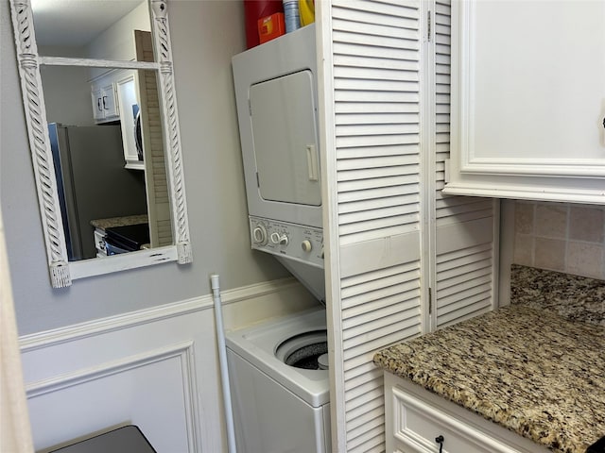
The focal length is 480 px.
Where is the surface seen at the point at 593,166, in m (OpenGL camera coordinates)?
(0.68, 0.14, -1.14)

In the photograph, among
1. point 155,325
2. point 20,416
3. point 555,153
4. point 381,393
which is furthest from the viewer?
point 155,325

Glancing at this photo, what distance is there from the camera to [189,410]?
1874 millimetres

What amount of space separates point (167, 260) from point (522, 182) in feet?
3.90

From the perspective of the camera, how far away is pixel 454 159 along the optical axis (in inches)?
58.2

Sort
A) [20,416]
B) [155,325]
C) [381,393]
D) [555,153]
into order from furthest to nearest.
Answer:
[155,325] → [381,393] → [555,153] → [20,416]

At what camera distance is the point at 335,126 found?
4.16 ft

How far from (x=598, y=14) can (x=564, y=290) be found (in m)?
0.87

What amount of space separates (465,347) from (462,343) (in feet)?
0.12

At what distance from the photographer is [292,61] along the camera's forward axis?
1.48m

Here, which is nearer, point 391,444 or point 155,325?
point 391,444

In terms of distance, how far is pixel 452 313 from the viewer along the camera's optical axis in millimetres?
1632

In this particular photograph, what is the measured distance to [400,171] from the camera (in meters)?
1.43

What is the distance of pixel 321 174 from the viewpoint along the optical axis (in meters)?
1.29

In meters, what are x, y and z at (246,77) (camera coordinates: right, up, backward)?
(-0.20, 0.53, -1.73)

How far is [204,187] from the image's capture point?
181 centimetres

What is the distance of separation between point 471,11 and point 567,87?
367 mm

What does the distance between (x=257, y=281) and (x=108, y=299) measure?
582 mm

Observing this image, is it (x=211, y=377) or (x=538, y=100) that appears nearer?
(x=538, y=100)

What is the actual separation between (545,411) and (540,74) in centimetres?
82

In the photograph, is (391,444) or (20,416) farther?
(391,444)

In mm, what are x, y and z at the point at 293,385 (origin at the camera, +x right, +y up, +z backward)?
(-28, -492, -1495)

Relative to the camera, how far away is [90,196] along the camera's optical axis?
5.30 ft
